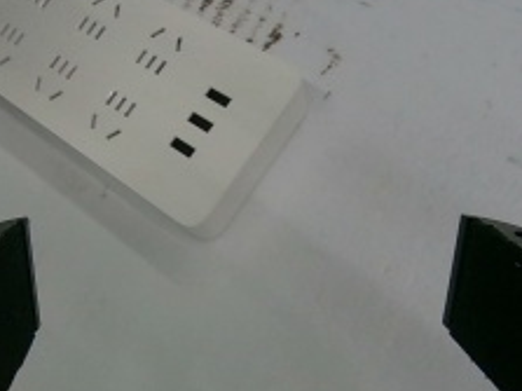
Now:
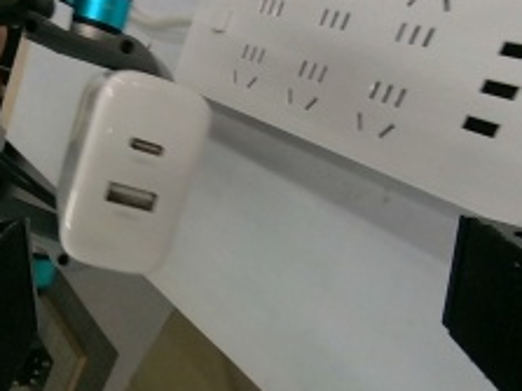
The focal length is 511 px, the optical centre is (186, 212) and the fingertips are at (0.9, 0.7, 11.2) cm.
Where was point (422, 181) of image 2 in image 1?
[133, 182]
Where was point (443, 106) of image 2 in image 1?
[160, 125]
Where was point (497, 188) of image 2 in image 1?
[185, 198]
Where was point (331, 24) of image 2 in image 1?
[88, 31]
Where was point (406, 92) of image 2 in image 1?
[135, 106]
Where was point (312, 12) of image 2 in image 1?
[74, 15]
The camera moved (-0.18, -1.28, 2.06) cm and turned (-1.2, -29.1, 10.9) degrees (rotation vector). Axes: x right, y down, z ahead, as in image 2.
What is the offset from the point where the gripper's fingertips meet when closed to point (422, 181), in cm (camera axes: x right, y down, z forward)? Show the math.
Same point in image 1: (133, 182)
Lens distortion: small
With the camera's turn undone = (133, 182) rotated by (1.2, 29.1, -10.9) degrees = (397, 153)
Disparity in y = 153 - 181 = -28 px
Pixels from centre = 153 - 212 = -59 px
Depth = (focal length * move down - pixels from centre * move ahead) / disparity = (511 * (-1.28) - (-59) * 2.06) / (-28) = (-654.08 - (-121.54)) / (-28) = -532.54 / (-28) = 19.0 cm
Right of the camera = (x - centre x) * depth / focal length = (422 - 186) * 19.0 / 511 = 8.8 cm
Down from the camera = (y - centre y) * depth / focal length = (181 - 212) * 19.0 / 511 = -1.2 cm
Offset = (right, down, depth) - fingertips = (8.8, -1.2, 19.0) - (0.9, 0.7, 11.2) = (7.9, -1.9, 7.8) cm
If I closed now, would that point be between the fingertips? no
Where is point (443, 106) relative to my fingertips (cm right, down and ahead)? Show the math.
Same point in image 1: (160, 125)
Lens distortion: small, but the shift is too small to rely on once the turn is undone
Depth by eye ~ 19.3 cm
Right of the camera = (x - centre x) * depth / focal length = (443 - 186) * 19.3 / 511 = 9.7 cm
Down from the camera = (y - centre y) * depth / focal length = (106 - 212) * 19.3 / 511 = -4.0 cm
Offset = (right, down, depth) - fingertips = (9.7, -4.0, 19.3) - (0.9, 0.7, 11.2) = (8.8, -4.7, 8.1) cm
If I closed now, would that point be between the fingertips? no
